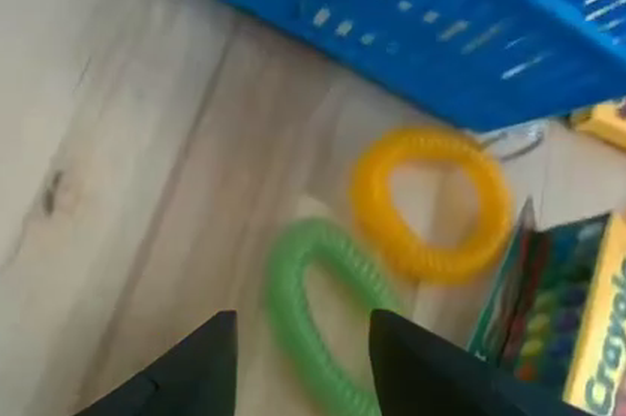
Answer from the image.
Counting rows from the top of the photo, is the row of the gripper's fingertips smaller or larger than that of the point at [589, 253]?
The row number is larger for the gripper's fingertips.

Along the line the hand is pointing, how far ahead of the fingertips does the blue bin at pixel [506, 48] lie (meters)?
0.04 meters more.

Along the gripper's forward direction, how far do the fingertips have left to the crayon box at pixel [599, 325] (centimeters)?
2 centimeters or so.

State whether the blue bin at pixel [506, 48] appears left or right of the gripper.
Right!

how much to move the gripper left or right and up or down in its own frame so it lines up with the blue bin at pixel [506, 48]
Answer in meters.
Move 0.05 meters right and 0.06 meters up.

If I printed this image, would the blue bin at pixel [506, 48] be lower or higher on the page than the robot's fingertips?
The blue bin at pixel [506, 48] is higher in the image.

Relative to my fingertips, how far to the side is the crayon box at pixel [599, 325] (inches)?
About 3 inches right.

